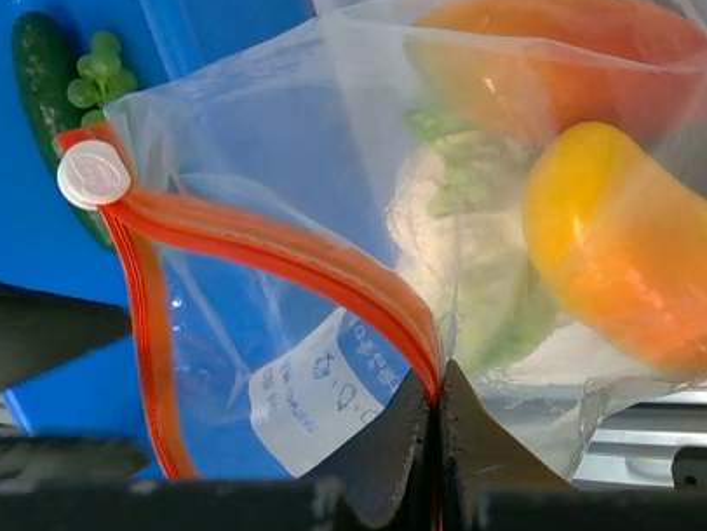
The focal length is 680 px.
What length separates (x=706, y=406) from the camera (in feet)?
1.109

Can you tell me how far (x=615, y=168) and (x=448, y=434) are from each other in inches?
6.22

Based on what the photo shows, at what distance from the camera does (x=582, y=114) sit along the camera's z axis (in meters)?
0.238

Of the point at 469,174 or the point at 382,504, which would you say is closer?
the point at 382,504

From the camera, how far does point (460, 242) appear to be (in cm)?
26.8

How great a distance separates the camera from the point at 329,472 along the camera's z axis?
0.087 metres

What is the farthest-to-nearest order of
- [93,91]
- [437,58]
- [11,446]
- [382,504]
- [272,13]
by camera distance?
[93,91] > [272,13] > [437,58] > [11,446] > [382,504]

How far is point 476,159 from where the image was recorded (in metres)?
0.256

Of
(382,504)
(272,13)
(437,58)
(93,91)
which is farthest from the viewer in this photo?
(93,91)

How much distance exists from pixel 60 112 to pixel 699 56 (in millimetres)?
353

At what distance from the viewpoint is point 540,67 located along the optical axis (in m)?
0.237

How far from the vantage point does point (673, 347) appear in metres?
0.235

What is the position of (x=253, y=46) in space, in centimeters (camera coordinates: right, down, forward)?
(-4.1, -9.5, 30.2)

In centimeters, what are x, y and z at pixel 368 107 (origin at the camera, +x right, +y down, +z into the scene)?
(0.7, -6.3, 27.1)

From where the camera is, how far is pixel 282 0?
33.6 centimetres

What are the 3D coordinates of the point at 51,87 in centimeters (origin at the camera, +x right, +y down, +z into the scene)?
(-17.5, -10.4, 42.7)

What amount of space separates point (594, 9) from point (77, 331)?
23.0 centimetres

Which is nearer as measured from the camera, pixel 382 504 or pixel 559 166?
pixel 382 504

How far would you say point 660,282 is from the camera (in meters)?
0.223

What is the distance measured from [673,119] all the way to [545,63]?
5.4cm

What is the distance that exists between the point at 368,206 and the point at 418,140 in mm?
34

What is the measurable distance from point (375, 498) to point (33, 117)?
0.424 meters

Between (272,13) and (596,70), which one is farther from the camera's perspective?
(272,13)
